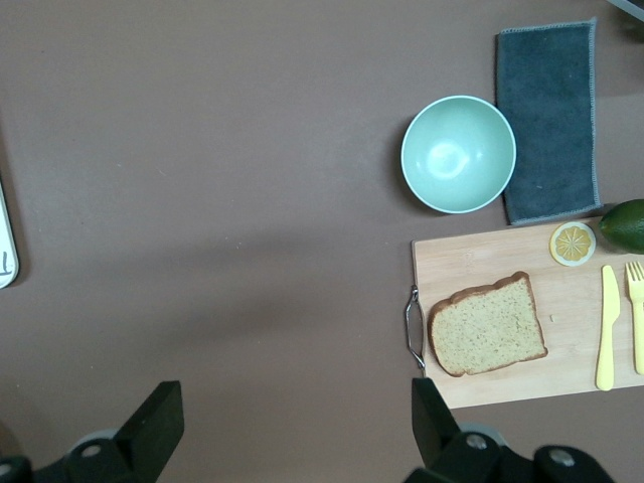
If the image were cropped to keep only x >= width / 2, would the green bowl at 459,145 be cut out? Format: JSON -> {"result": "no"}
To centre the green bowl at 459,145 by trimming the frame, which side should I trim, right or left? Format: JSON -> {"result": "left"}
